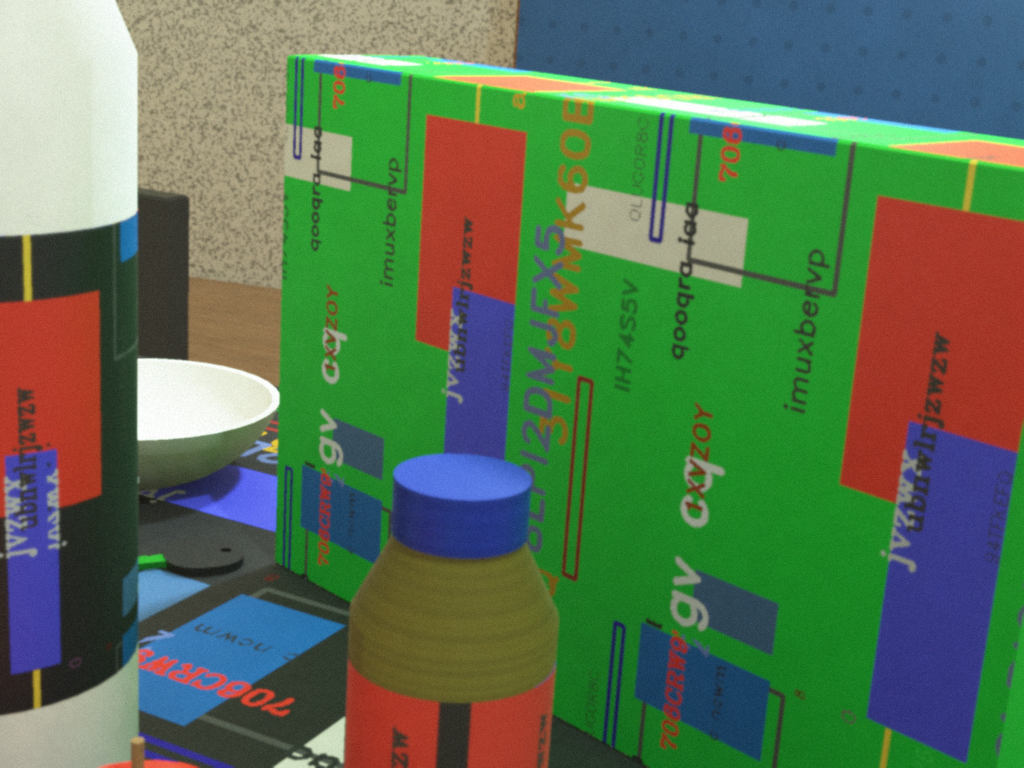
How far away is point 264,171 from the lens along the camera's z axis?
3973mm

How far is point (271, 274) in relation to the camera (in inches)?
159.06

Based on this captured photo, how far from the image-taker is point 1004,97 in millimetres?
1318

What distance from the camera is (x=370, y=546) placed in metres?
0.491

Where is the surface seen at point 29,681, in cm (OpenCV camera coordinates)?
(-11.0, 6.8, 34.0)

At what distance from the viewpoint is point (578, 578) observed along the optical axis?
16.62 inches

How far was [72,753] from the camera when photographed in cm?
35.3

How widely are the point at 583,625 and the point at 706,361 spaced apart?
0.092 metres

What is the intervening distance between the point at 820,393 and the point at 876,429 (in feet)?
0.055

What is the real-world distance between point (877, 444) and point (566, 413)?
0.327ft

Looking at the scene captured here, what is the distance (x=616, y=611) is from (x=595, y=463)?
1.63 inches

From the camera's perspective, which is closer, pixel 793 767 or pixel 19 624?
pixel 19 624

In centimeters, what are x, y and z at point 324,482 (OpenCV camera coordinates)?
(-6.3, 3.3, 50.4)

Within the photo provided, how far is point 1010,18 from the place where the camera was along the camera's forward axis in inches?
51.24

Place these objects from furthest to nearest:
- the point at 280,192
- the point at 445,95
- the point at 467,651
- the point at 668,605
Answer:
the point at 280,192 → the point at 445,95 → the point at 668,605 → the point at 467,651

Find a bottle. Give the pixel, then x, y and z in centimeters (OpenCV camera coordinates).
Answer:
(452, 626), at (-1.2, 5.1, 31.2)

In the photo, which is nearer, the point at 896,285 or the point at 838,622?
the point at 896,285

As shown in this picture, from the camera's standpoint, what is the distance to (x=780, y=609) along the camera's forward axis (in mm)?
372
